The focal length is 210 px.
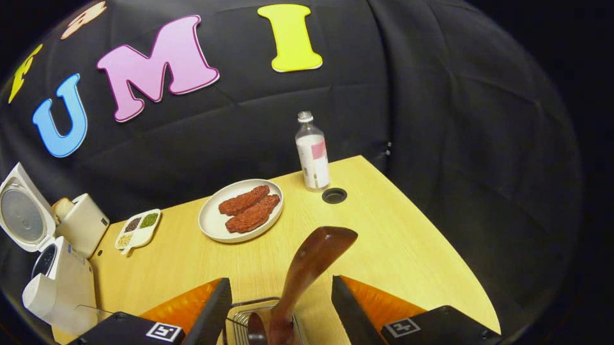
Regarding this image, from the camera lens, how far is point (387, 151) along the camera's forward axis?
0.837m

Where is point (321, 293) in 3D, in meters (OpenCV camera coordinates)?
(0.026, 0.187, 0.236)

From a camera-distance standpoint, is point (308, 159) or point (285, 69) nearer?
point (308, 159)

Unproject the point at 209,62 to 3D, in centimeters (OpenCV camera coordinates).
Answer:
(-25.7, -36.7, 45.3)

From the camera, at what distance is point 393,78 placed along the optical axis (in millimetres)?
642

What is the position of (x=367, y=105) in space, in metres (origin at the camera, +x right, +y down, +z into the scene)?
(0.229, -0.282, 0.700)

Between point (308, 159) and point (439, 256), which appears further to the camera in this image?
point (308, 159)

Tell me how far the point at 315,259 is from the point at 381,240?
24.6 centimetres

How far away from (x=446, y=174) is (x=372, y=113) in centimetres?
36.9

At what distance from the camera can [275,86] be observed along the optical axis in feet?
1.835

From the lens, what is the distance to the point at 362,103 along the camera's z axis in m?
0.689

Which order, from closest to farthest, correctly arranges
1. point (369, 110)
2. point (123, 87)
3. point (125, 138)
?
point (123, 87) < point (125, 138) < point (369, 110)

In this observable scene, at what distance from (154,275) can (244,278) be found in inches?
8.37

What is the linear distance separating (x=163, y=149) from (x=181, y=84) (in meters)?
0.234

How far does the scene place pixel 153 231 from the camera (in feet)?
1.287

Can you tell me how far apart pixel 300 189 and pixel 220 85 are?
40.1cm

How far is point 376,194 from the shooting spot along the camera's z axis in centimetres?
41.4

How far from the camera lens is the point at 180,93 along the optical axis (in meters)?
0.463

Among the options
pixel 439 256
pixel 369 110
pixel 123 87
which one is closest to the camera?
pixel 439 256

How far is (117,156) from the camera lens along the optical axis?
44.8 cm

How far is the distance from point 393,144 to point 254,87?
0.583 meters

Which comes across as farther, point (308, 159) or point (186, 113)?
point (186, 113)

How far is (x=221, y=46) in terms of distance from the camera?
1.453 feet
